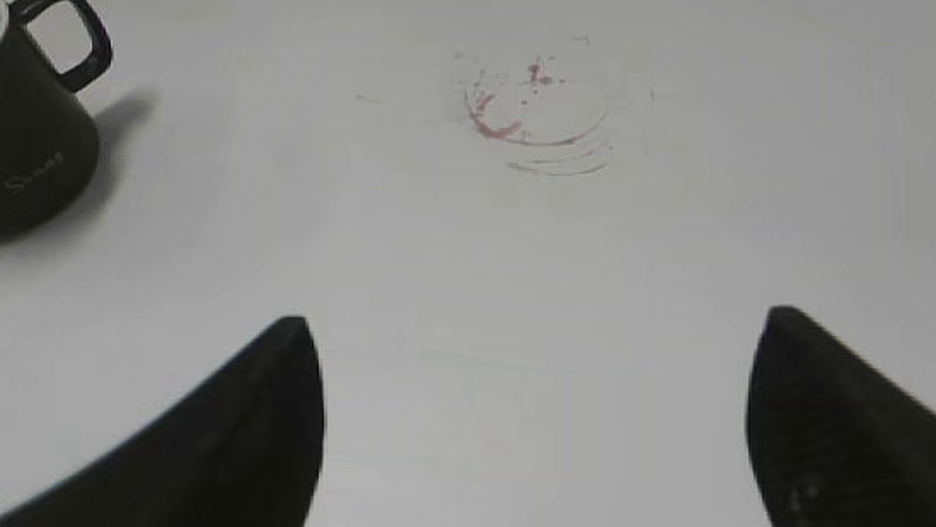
Q1. Determine whether the black mug is positioned to the right of the gripper in the frame. Yes or no?
A1. no

Q2. How much farther forward along the tool axis is the black mug than the fingertips?
A2. 10.5in or so.

